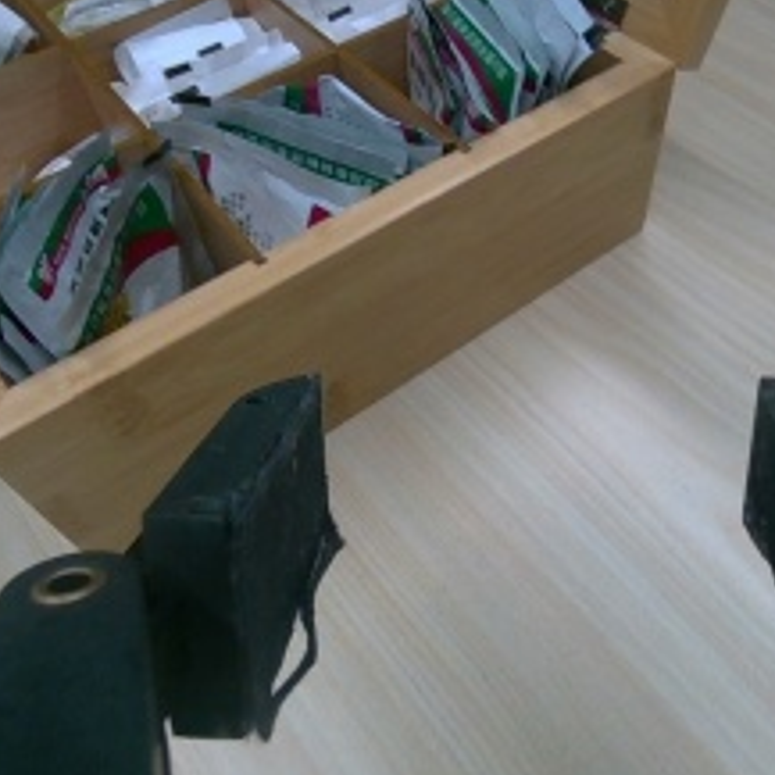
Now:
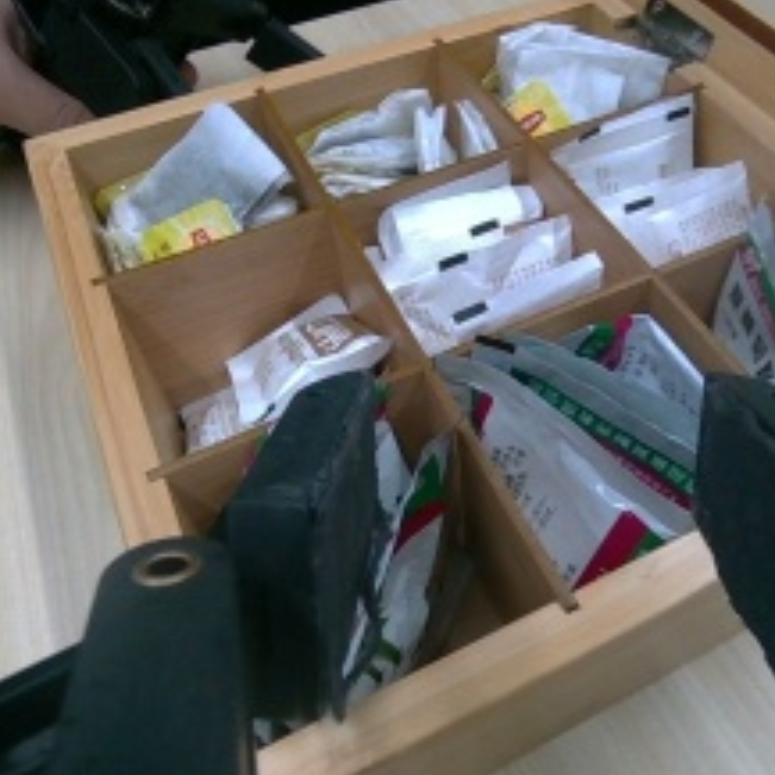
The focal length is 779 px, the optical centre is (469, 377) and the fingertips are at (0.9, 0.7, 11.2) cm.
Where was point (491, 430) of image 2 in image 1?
[215, 183]
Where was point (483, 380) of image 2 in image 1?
[198, 139]
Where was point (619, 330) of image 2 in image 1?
[313, 91]
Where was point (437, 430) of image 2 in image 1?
[153, 167]
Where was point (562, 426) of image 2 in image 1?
[262, 158]
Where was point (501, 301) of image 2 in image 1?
[212, 84]
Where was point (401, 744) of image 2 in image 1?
[131, 362]
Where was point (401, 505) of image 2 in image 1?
[126, 223]
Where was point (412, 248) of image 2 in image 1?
[149, 73]
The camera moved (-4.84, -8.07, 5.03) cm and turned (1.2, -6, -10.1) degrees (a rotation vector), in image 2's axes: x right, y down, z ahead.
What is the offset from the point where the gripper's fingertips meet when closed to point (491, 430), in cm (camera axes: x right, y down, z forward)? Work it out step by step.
In image 1: (215, 183)
Lens distortion: small
With the camera's turn undone = (215, 183) rotated by (-1.2, 6, 10.1) degrees = (338, 172)
Parallax in y = 172 − 430 = -258 px
Pixels from centre = 172 − 377 = -205 px
Depth = (focal length × move down − pixels from centre × move ahead) ÷ parallax = (779 × (-8.07) − (-205) × 5.03) ÷ (-258) = (-6286.53 − (-1031.15)) ÷ (-258) = -5255.38 ÷ (-258) = 20.4 cm
Right of the camera = (x − centre x) × depth ÷ focal length = (491 − 469) × 20.4 ÷ 779 = 0.6 cm
Down from the camera = (y − centre y) × depth ÷ focal length = (430 − 377) × 20.4 ÷ 779 = 1.4 cm
From the fingertips = (right, down, depth) − fingertips = (0.6, 1.4, 20.4) − (0.9, 0.7, 11.2) = (-0.3, 0.7, 9.2) cm
Between the fingers? no
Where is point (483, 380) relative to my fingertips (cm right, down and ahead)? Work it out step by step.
In image 1: (198, 139)
Lens distortion: small
With the camera's turn undone = (198, 139) rotated by (-1.2, 6, 10.1) degrees = (330, 128)
Parallax in y = 128 − 380 = -252 px
Pixels from centre = 128 − 377 = -249 px
Depth = (focal length × move down − pixels from centre × move ahead) ÷ parallax = (779 × (-8.07) − (-249) × 5.03) ÷ (-252) = (-6286.53 − (-1252.47)) ÷ (-252) = -5034.06 ÷ (-252) = 20.0 cm
Right of the camera = (x − centre x) × depth ÷ focal length = (483 − 469) × 20.0 ÷ 779 = 0.4 cm
Down from the camera = (y − centre y) × depth ÷ focal length = (380 − 377) × 20.0 ÷ 779 = 0.1 cm
From the fingertips = (right, down, depth) − fingertips = (0.4, 0.1, 20.0) − (0.9, 0.7, 11.2) = (-0.5, -0.6, 8.8) cm
Between the fingers? no
